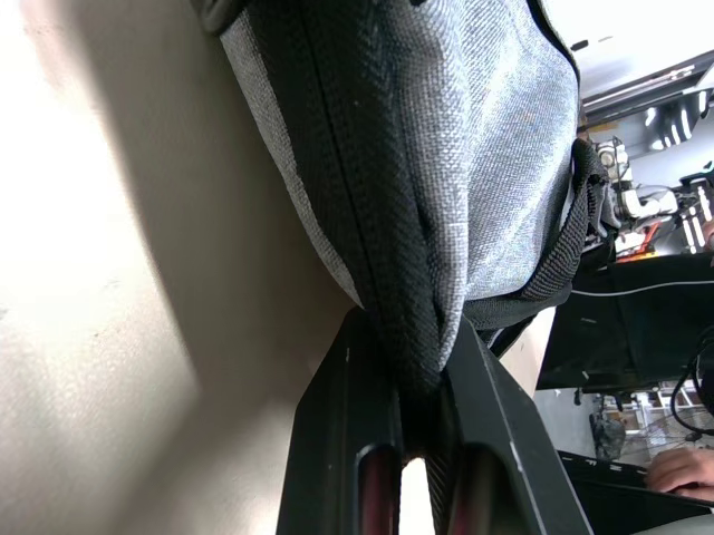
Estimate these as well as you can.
Prompt: Find the real distance, not the image one, between the spot at pixel (x=167, y=389) and the black-trimmed fabric near (x=446, y=167). Answer in cm. No need to be exact. Reply in plain English.
Response: ~6 cm

Prompt: Where along the depth axis is the black-trimmed fabric near (x=446, y=167), counting from the camera? Answer in cm. No need to be exact. Reply in plain English.
Response: The depth is 6 cm.

Prompt: please estimate depth for the spot at pixel (x=534, y=270)
Answer in cm. No need to be exact. Reply in plain English.
Response: Estimated at 13 cm.

